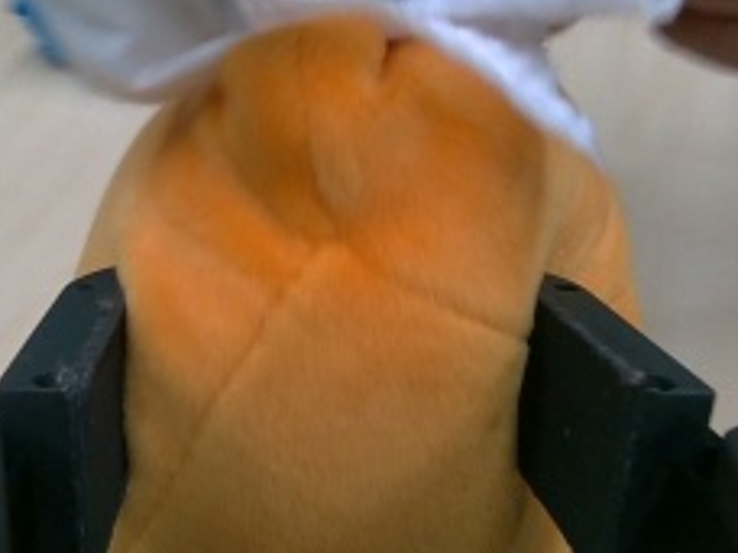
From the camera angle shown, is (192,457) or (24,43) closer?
(192,457)

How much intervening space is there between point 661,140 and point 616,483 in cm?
24.3

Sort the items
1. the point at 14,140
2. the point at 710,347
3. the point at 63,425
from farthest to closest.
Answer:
the point at 14,140
the point at 710,347
the point at 63,425

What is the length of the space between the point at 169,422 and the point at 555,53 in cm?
30.5

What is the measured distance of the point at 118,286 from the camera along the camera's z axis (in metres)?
0.086

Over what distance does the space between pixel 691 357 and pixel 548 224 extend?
15.1 cm

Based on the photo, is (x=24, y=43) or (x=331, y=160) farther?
(x=24, y=43)

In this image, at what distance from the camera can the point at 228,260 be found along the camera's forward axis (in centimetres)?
8.1

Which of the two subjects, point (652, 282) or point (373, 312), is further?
point (652, 282)

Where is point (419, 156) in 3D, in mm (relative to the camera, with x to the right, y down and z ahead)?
(5, -13, 80)

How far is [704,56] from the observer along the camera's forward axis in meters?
0.162

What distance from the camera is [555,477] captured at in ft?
0.284

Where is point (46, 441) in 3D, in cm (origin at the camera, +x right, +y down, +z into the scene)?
(-3.2, 1.6, 6.5)

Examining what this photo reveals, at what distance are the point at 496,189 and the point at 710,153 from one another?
9.16 inches

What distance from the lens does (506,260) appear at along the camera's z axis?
3.38 inches

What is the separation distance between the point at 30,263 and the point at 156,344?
21.5cm

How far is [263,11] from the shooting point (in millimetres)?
82

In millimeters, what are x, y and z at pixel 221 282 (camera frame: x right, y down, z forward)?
(-17, 1, 80)

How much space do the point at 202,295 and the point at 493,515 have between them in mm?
44

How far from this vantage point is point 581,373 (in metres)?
0.083

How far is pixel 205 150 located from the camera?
0.084 meters

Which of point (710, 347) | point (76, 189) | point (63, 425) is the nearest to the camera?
point (63, 425)

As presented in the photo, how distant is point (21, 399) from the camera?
2.52 inches
